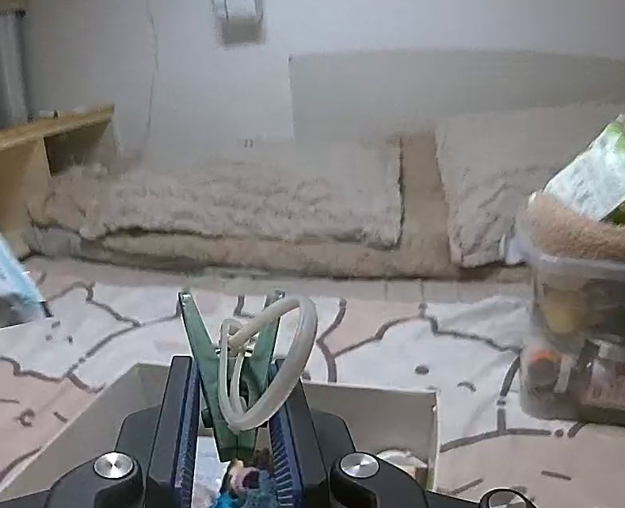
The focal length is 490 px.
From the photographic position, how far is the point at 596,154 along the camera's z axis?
1.549 feet

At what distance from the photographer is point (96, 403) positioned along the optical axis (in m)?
0.41

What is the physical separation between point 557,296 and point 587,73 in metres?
0.90

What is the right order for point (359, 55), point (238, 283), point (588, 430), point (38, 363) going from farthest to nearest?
point (359, 55)
point (238, 283)
point (38, 363)
point (588, 430)

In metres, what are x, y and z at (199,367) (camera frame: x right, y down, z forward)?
(-0.028, 0.029, 0.120)

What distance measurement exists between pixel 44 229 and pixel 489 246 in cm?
96.5

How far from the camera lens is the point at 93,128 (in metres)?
1.39

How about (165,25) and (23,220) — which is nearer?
(23,220)

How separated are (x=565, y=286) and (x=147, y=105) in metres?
1.25

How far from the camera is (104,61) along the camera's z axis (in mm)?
1316

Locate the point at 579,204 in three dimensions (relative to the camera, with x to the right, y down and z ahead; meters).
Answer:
(0.297, -0.053, 0.480)

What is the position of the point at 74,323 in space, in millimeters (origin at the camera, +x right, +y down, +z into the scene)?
(-401, 121, 756)

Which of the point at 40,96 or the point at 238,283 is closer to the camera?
the point at 238,283

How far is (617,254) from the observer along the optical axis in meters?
0.42

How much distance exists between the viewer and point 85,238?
3.218 ft

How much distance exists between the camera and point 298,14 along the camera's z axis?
1179mm

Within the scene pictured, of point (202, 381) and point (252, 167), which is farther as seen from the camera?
point (252, 167)

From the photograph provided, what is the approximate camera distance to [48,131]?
3.549 ft

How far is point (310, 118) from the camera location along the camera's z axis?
127.9 cm

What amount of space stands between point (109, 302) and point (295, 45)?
2.686ft

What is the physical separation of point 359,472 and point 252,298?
0.76 meters

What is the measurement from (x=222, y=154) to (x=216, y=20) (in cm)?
42.2

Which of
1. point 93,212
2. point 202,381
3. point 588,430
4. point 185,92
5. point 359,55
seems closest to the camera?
point 202,381
